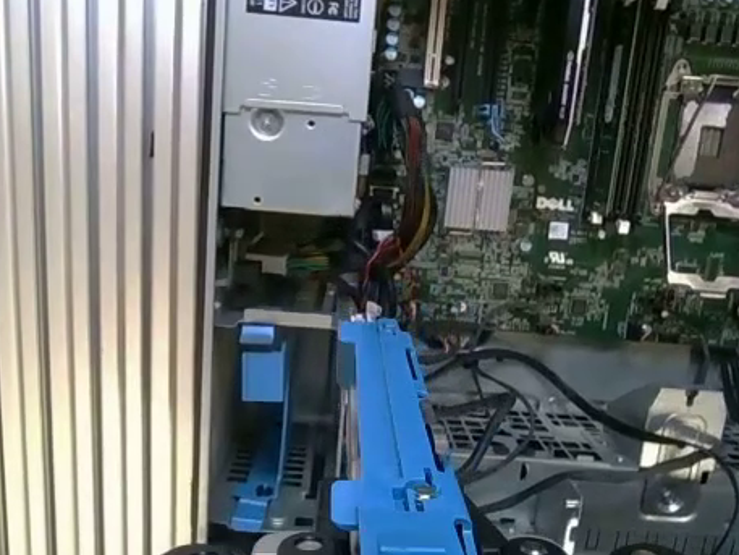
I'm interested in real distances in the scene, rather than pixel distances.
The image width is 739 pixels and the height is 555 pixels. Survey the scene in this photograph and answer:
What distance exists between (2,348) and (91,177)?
0.159 meters

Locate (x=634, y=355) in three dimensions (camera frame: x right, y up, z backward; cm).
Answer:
(20.5, -6.0, -50.0)

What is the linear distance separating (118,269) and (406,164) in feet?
0.830

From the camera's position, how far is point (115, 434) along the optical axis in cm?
51.7

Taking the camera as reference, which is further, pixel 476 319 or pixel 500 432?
pixel 476 319

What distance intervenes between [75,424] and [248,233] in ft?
0.913

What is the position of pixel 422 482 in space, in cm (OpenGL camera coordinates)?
(1.1, -4.2, -13.0)

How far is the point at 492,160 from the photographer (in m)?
0.454

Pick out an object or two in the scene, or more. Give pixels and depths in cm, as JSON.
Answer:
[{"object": "bracket", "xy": [398, 526], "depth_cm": 11.2}, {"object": "motherboard", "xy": [600, 154], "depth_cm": 45.7}, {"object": "grey power-supply box", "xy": [295, 57], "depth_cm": 29.9}]

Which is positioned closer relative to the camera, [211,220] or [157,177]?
[211,220]

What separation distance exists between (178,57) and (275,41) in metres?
0.211

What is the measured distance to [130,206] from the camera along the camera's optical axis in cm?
48.9

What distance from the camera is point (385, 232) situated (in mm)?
424

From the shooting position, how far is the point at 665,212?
1.490 feet

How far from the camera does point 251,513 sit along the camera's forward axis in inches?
13.92

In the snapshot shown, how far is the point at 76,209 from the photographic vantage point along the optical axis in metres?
0.486

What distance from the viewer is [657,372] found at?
0.505 metres

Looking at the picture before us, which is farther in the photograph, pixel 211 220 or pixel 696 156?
pixel 696 156
